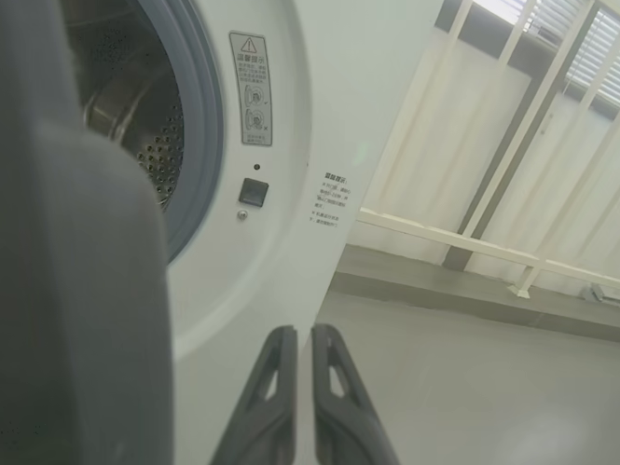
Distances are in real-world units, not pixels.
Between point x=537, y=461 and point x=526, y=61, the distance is 118 centimetres.
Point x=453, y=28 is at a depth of 133 centimetres.
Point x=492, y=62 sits 146 centimetres from the camera.
